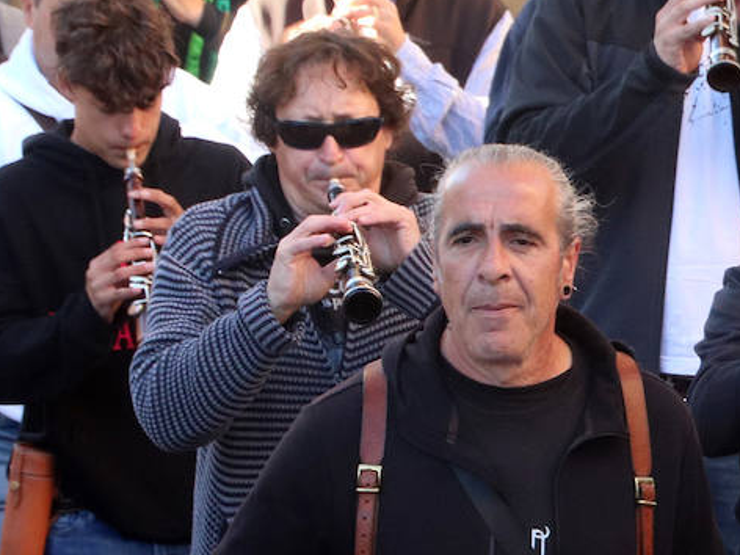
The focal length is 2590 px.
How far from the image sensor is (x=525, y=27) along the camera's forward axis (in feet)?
19.9

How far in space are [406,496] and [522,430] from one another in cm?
22

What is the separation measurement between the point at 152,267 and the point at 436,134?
1408 millimetres

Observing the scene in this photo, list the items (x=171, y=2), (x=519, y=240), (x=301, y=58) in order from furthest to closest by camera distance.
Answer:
(x=171, y=2) → (x=301, y=58) → (x=519, y=240)

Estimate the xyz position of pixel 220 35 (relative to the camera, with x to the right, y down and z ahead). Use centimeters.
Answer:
(-44, -71, 763)

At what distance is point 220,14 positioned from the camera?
25.4 ft

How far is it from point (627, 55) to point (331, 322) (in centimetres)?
139

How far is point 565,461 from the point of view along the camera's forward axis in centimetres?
418

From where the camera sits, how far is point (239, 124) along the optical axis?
662 centimetres

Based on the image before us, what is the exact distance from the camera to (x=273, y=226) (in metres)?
5.05

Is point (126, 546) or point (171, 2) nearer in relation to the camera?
point (126, 546)

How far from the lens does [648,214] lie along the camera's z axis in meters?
5.85

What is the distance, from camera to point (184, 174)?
18.9 ft

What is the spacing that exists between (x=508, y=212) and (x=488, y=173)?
0.32 ft

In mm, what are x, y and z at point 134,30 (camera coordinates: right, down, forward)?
(-512, -535, 5604)

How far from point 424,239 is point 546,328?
888 mm

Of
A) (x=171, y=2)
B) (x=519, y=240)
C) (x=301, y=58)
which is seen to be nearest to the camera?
(x=519, y=240)

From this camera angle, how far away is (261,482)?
4.30 metres

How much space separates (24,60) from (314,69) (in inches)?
56.0

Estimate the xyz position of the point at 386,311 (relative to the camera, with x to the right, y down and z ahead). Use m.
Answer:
(0.03, 0.06, 4.92)

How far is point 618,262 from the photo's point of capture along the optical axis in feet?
19.4

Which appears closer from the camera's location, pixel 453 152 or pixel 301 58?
pixel 301 58
